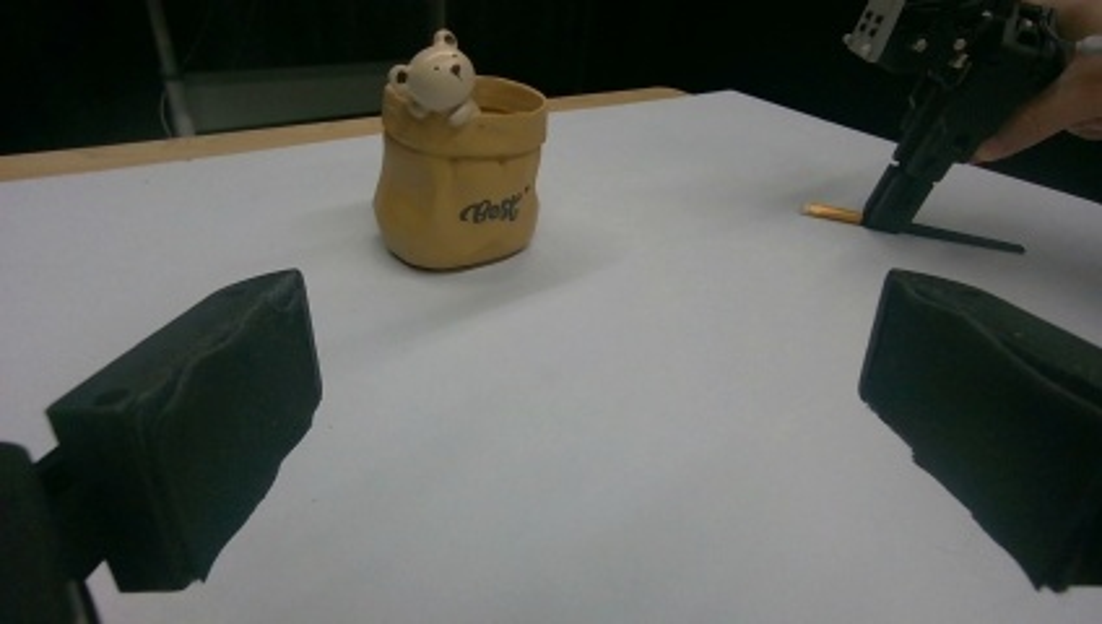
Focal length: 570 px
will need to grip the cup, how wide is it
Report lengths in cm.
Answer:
7.3 cm
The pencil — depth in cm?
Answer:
39.4 cm
